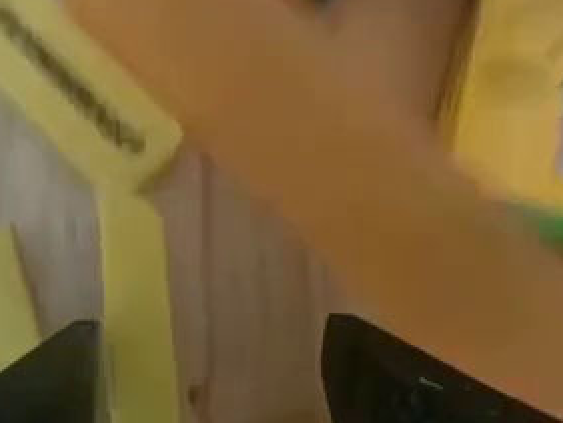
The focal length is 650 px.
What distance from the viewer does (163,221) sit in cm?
13.6

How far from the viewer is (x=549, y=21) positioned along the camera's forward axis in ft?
0.493

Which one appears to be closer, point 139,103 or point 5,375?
point 5,375

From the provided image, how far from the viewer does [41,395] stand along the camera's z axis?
7.0 cm

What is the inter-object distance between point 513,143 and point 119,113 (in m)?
0.080

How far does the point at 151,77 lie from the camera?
13.4 cm

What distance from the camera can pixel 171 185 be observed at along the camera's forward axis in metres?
0.138

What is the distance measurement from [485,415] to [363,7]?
111mm

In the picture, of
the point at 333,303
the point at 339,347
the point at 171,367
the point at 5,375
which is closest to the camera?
the point at 5,375

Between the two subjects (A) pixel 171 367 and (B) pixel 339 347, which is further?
(A) pixel 171 367

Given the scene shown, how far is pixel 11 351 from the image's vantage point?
112mm

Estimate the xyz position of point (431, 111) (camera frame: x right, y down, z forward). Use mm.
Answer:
(33, -23, 158)

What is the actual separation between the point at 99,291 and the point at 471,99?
0.289ft

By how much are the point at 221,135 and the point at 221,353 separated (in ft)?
0.150

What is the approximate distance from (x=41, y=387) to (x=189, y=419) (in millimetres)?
60

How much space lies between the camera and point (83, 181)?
13.3cm

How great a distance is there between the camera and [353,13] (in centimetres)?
15.9

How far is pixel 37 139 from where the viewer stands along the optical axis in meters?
0.132

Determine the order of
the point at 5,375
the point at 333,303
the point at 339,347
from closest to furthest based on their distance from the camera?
1. the point at 5,375
2. the point at 339,347
3. the point at 333,303

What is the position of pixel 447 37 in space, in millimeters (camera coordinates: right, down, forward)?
(38, -41, 164)

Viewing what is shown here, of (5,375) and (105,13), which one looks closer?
(5,375)

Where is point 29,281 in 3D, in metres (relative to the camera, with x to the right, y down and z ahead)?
(-0.051, 0.014, 0.124)
